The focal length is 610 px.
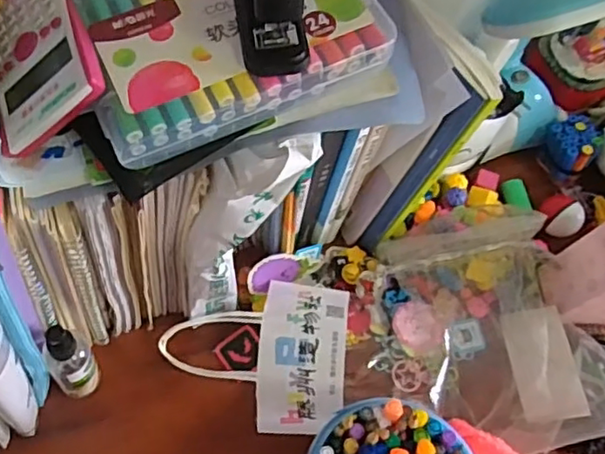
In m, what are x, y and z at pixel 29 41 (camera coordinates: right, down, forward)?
(-0.172, -0.117, 0.363)

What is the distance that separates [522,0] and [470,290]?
339 millimetres

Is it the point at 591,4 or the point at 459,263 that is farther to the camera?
the point at 459,263

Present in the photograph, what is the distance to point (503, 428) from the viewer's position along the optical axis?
61.2 centimetres

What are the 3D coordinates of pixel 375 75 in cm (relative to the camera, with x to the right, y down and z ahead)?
(4.7, -10.0, 40.5)

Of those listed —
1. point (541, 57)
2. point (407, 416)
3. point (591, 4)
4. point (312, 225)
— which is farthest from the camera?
point (541, 57)

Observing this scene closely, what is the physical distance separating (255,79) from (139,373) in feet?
1.124

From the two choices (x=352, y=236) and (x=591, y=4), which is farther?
(x=352, y=236)

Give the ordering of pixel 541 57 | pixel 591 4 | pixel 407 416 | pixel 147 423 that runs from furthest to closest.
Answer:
pixel 541 57, pixel 147 423, pixel 407 416, pixel 591 4

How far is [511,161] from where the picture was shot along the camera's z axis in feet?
2.546

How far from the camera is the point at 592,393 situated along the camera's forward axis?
626 mm

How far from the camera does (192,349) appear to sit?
59.9cm

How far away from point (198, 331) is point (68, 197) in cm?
27.0

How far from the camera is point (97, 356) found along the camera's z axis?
0.576 metres

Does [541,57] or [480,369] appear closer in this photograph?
[480,369]

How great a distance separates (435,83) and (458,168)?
26.3 centimetres

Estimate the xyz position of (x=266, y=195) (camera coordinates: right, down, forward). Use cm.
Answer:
(-2.5, -2.2, 42.1)

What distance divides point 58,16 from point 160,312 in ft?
1.093

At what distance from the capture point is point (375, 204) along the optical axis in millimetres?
620

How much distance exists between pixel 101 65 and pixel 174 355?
329 millimetres

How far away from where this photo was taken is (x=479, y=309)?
65.9 centimetres

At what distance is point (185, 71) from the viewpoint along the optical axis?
355 mm

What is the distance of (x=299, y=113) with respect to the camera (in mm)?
397
